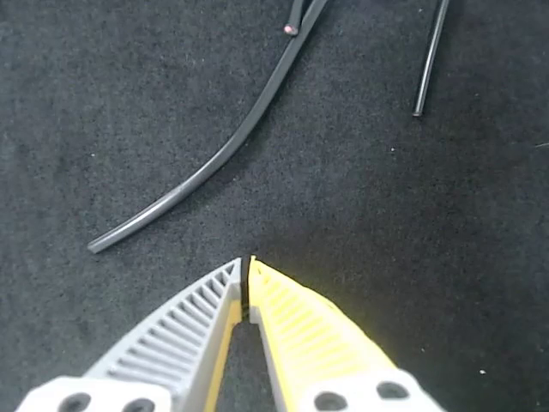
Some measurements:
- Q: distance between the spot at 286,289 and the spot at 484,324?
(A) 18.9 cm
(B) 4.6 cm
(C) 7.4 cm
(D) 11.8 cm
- (C) 7.4 cm
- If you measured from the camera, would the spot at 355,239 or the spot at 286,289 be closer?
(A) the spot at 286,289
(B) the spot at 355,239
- (A) the spot at 286,289
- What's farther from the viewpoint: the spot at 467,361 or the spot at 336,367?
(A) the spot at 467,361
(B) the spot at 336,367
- (A) the spot at 467,361
